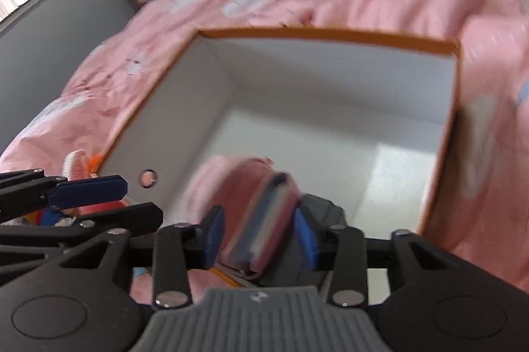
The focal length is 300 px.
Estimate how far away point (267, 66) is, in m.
0.349
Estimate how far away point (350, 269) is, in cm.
6.8
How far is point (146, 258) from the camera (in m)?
0.081
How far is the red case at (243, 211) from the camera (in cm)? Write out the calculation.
Real size ≈ 7.7 cm
Opposite edges: (192, 177), (282, 236)
Size in the image = √((282 - 192)² + (236 - 177)²) = 108 px
Distance = focal length × real size / size in the image = 300 × 7.7 / 108 = 21.4 cm
